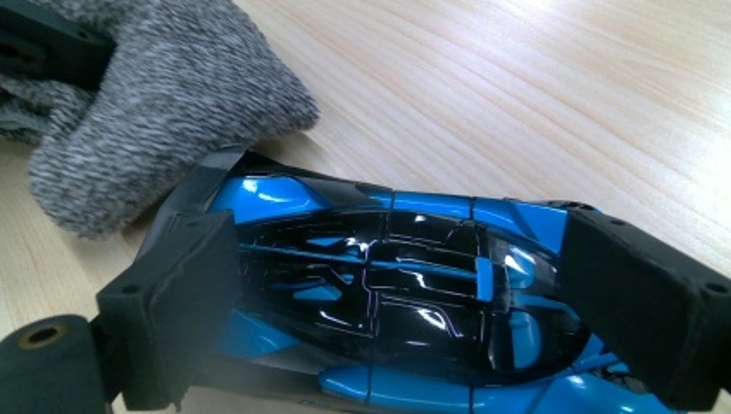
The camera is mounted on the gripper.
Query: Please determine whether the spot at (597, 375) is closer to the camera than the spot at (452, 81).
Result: yep
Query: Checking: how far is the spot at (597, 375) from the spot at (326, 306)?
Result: around 6.6 centimetres
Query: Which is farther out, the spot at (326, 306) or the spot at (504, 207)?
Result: the spot at (504, 207)
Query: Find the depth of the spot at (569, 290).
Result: around 8.5 centimetres
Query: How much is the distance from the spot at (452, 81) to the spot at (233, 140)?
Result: around 11.0 centimetres
